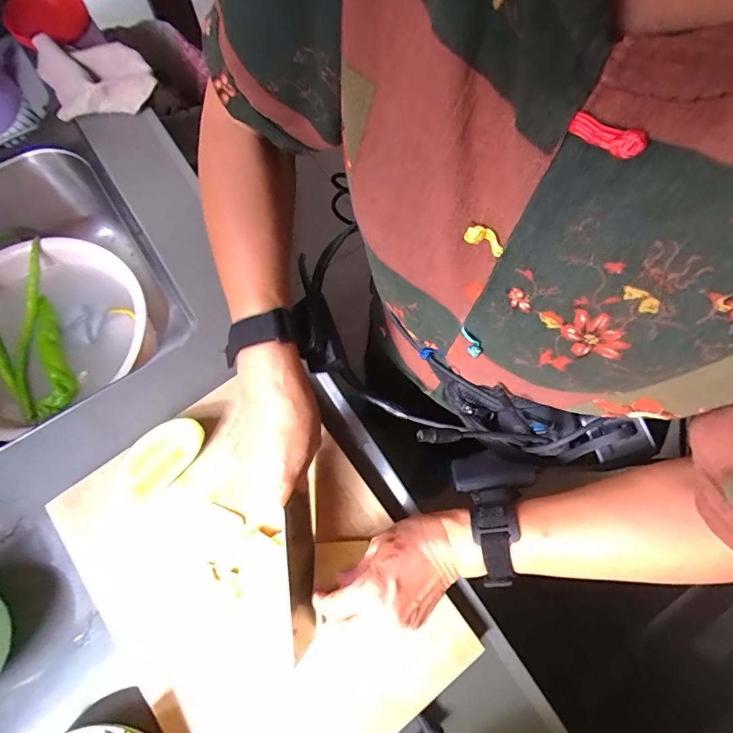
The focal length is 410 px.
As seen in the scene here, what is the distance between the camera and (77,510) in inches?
16.46

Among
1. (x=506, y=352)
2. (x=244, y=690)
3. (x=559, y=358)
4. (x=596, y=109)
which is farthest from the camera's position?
(x=244, y=690)

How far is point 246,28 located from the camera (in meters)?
0.239

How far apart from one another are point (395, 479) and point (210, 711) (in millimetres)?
274

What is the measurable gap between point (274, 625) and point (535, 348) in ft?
1.199

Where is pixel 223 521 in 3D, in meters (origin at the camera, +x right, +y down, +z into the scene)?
(-0.149, 0.162, 0.430)

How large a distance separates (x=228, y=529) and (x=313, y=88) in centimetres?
39.9

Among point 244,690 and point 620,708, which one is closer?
point 244,690

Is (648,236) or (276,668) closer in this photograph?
(648,236)

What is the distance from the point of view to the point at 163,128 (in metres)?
0.621

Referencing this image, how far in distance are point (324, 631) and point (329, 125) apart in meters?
0.442

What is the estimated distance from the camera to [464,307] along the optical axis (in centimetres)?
25.2

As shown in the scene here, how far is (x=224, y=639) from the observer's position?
39.9 centimetres

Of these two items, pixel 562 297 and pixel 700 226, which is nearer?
pixel 700 226

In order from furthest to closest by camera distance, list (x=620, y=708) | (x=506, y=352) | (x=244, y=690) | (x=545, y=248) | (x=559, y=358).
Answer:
(x=620, y=708)
(x=244, y=690)
(x=506, y=352)
(x=559, y=358)
(x=545, y=248)

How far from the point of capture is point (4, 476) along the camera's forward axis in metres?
0.454

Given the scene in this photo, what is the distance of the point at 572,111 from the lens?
0.476 ft

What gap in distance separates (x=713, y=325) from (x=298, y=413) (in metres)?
0.258

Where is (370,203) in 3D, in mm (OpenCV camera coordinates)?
(2, -98, 248)

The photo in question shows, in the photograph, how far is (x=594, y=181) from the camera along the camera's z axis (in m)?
0.160

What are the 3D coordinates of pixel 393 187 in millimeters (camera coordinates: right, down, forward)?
(15, -99, 228)

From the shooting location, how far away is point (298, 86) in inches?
10.48

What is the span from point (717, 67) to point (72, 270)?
31.67 inches
